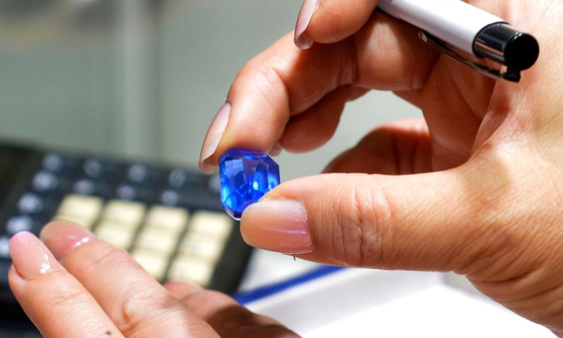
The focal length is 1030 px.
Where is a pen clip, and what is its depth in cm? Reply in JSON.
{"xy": [469, 62], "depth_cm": 22.3}
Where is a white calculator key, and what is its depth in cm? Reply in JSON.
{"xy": [81, 206], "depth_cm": 35.3}
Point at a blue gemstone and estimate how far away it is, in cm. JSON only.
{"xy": [245, 179], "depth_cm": 23.2}
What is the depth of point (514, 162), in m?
0.207
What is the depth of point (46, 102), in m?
0.441
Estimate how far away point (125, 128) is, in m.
0.479
